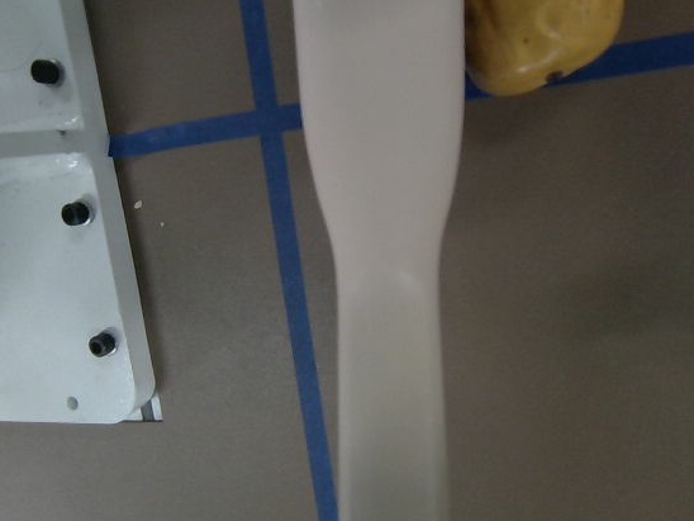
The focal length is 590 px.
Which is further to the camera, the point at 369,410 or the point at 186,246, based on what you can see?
the point at 186,246

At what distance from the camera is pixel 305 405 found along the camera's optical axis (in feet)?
0.836

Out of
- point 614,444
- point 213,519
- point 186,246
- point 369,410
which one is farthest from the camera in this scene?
point 213,519

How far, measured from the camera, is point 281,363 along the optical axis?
25.4 centimetres

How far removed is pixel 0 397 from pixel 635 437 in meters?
0.295

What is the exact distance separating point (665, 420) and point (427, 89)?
0.159 m

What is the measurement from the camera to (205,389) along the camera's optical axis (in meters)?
0.271

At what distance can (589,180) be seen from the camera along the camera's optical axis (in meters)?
0.200

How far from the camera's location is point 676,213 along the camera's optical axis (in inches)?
7.61

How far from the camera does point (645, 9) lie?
0.184 meters

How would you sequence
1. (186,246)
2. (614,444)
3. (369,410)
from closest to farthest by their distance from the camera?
(369,410) → (614,444) → (186,246)

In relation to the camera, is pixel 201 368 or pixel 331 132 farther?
pixel 201 368

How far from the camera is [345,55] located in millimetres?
118

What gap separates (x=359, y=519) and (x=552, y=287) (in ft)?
0.406

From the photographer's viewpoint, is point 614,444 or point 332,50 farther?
point 614,444

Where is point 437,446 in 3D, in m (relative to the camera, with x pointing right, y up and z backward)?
(0.018, -0.038, -0.120)

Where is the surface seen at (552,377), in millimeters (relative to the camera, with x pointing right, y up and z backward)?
(76, -43, -217)

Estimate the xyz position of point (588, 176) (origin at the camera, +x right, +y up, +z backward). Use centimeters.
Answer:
(8.2, 2.8, -20.0)

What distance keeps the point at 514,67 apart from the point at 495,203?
62 mm

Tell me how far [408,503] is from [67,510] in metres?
0.272

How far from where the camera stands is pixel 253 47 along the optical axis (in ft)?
0.753

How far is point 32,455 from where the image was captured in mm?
318

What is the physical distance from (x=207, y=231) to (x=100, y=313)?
0.065 metres
